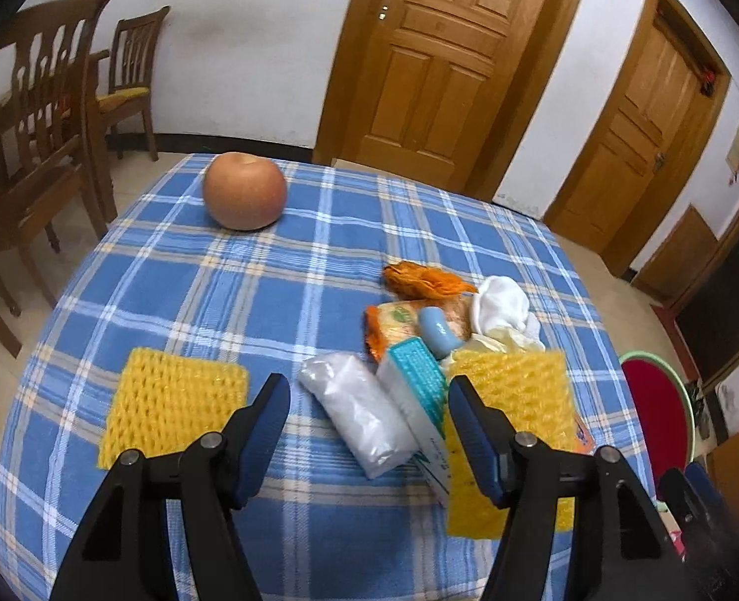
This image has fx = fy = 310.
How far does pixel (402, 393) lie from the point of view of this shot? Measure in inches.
5.7

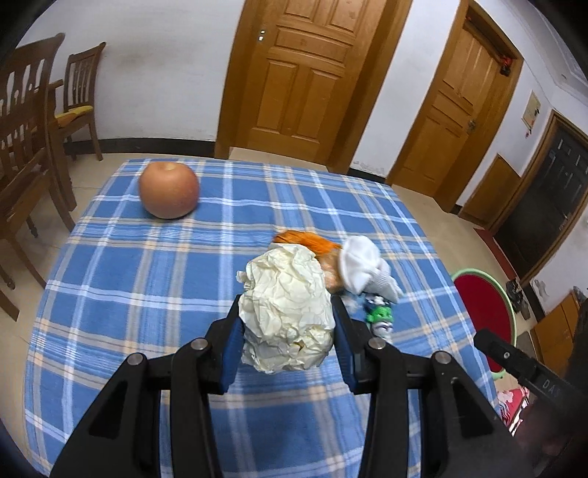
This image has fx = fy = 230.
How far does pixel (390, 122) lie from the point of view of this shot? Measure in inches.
53.0

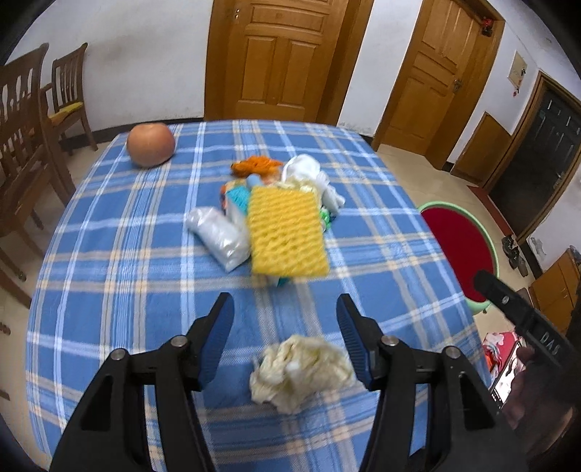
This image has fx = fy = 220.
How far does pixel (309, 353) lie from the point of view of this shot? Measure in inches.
5.1

